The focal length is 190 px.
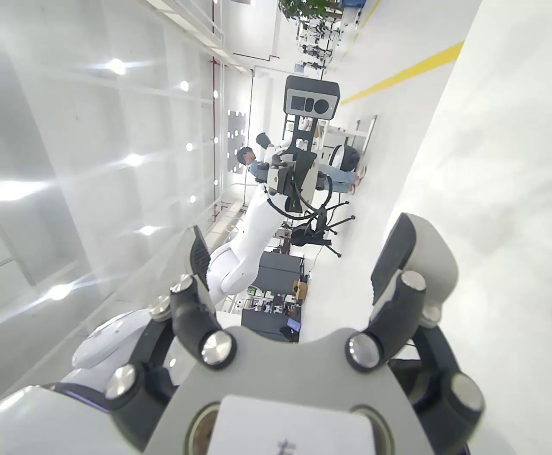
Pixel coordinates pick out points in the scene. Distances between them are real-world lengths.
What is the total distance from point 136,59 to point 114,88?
847 mm

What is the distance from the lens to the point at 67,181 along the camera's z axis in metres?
3.153

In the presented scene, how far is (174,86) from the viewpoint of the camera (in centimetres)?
488.0

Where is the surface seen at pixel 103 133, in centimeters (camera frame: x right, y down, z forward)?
(-349.5, -147.5, 356.3)

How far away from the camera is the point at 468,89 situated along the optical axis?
290 millimetres

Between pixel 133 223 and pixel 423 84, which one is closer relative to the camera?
pixel 423 84

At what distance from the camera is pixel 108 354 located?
371 mm

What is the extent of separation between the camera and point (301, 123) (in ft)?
0.979

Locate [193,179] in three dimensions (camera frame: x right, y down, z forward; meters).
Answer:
(-3.146, -1.065, 6.077)

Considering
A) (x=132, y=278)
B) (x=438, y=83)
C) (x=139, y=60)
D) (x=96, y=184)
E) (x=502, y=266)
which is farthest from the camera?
(x=132, y=278)

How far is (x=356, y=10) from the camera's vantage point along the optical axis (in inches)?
154.80

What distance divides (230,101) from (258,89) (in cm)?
107.0

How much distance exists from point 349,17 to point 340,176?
13.151 ft

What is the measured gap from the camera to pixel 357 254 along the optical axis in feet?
7.440

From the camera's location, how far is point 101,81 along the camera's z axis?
11.188 feet

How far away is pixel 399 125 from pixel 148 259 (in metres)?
5.886

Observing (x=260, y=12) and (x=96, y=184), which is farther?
(x=260, y=12)

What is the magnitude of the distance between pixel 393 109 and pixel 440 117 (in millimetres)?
2071

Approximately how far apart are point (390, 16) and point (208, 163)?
19.705 ft

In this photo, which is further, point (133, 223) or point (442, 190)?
point (133, 223)

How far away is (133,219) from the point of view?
4.313 meters

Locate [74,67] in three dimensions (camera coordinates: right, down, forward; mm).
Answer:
(-3458, -2316, 3022)

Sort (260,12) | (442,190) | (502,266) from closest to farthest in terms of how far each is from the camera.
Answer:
(502,266)
(442,190)
(260,12)
